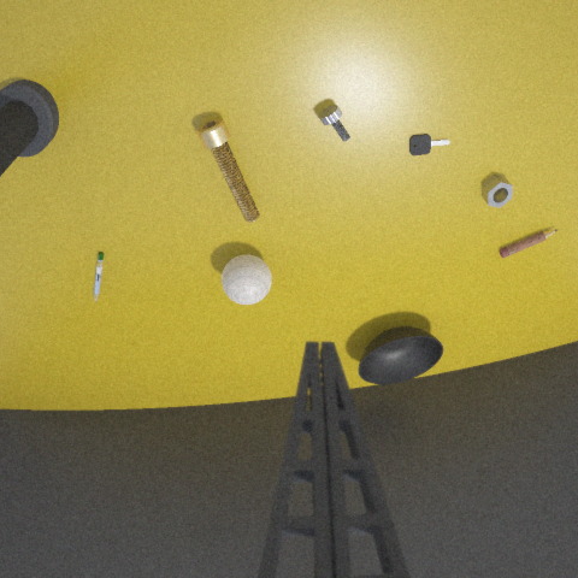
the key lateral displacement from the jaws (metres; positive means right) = 0.14
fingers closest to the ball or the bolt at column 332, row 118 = bolt
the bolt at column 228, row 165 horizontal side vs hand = left
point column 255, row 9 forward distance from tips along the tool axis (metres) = 0.30
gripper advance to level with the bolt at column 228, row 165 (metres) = 0.30
